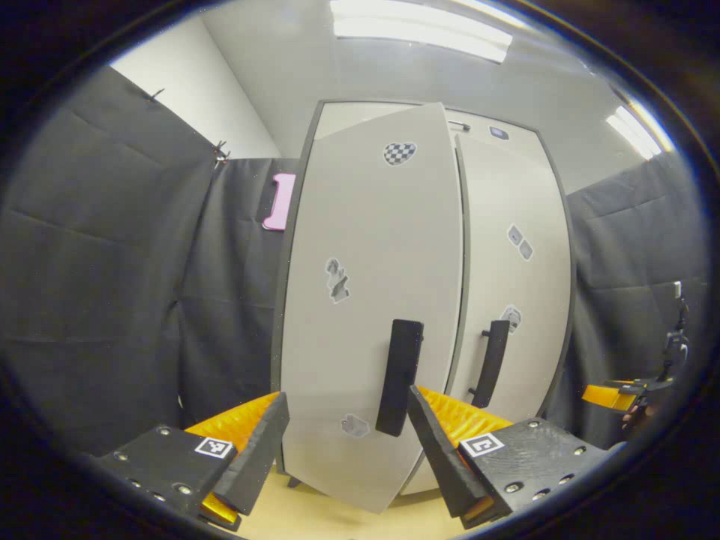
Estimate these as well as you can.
What's the distance to the spot at pixel (509, 148) from the camera position? A rough figure will do.
Close to 416 mm.
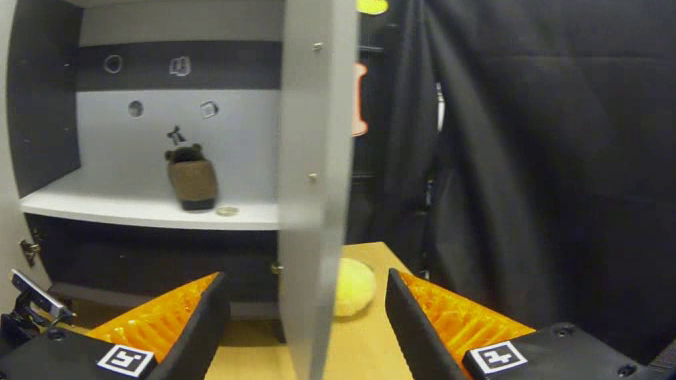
What's the distance to the spot at pixel (423, 45) from the camera position? A rough figure will do.
Close to 1116 mm.
